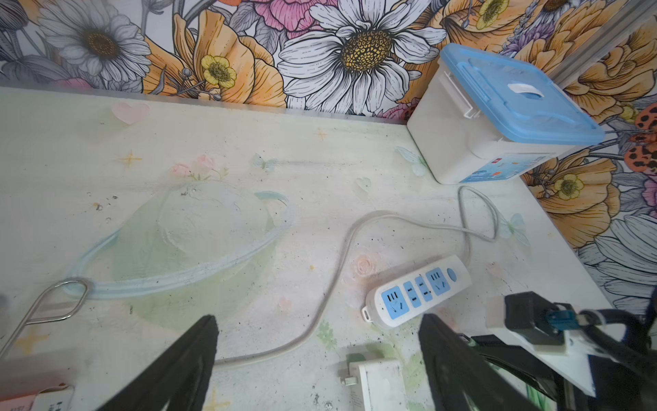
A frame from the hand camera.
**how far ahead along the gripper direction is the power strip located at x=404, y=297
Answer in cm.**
It's 17.8 cm.

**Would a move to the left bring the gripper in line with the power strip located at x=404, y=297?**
No.

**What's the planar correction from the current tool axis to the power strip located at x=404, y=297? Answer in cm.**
Shift 12.2 cm right and 18.5 cm down.

